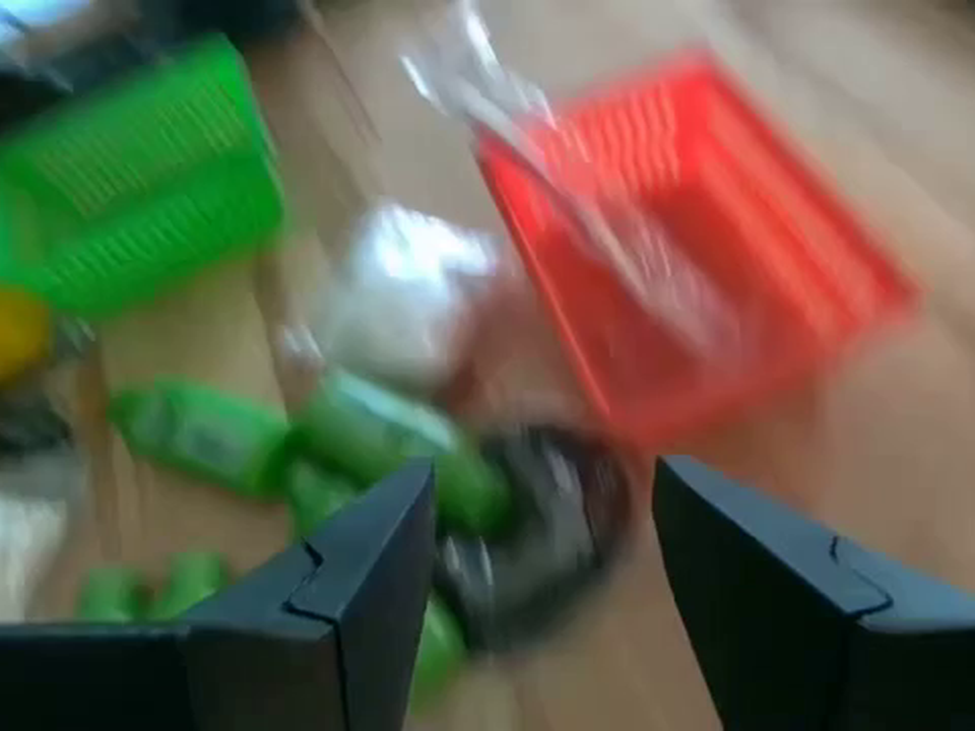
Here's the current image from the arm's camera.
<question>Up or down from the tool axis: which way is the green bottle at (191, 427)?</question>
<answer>down</answer>
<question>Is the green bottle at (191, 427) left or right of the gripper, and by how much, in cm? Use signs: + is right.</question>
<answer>-14.0</answer>
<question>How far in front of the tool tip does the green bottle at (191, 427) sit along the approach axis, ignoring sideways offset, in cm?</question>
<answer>15.8</answer>
